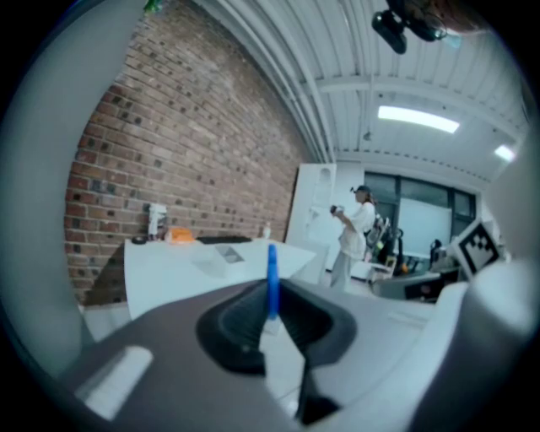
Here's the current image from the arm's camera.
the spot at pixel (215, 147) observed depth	77.0 cm
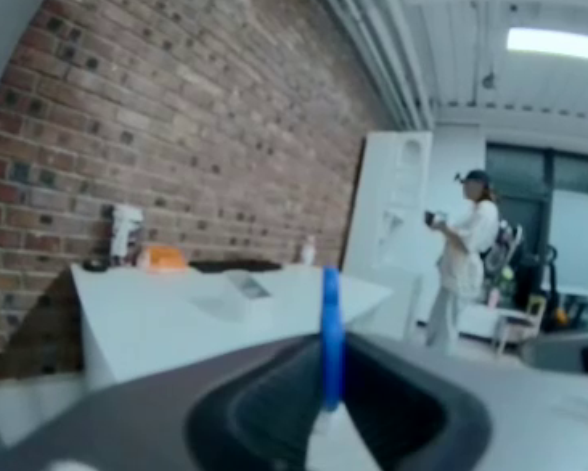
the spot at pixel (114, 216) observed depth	65.4 cm
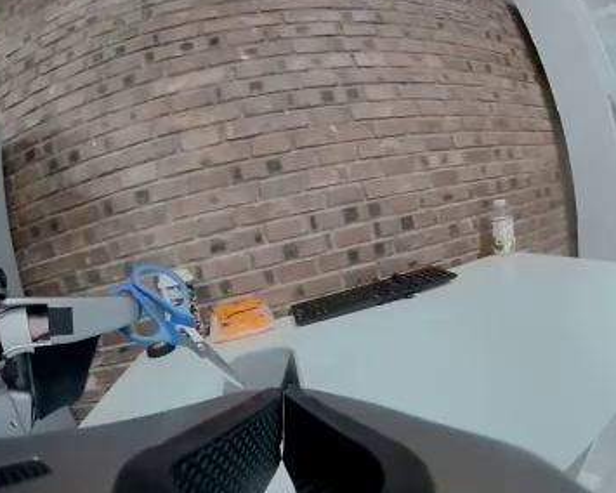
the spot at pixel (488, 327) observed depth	40.5 cm
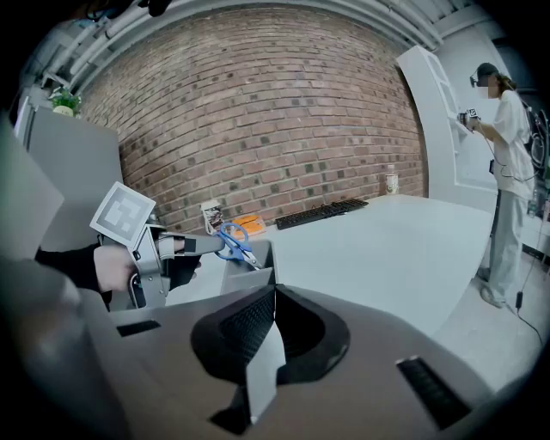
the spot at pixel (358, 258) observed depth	25.7 cm
